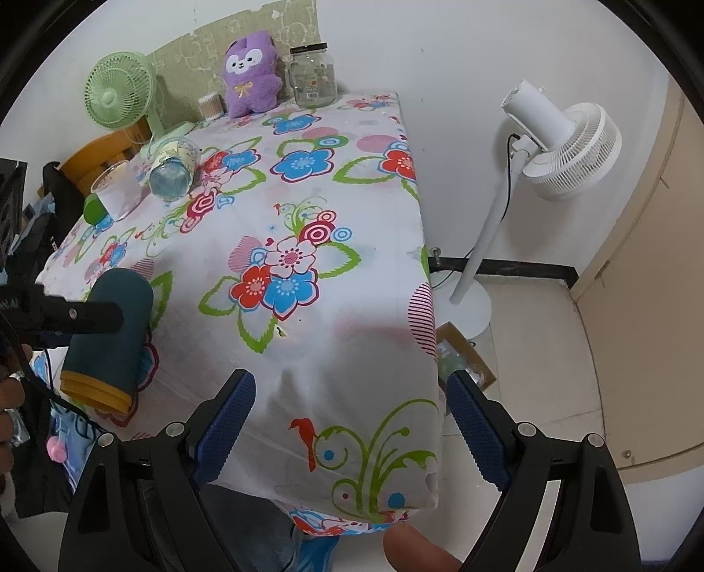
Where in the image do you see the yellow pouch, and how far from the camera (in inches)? The camera can't see the yellow pouch from here.
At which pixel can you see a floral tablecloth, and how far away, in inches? [308, 211], 9.3in
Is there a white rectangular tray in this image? No.
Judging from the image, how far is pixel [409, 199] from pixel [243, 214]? 6.4in or so.
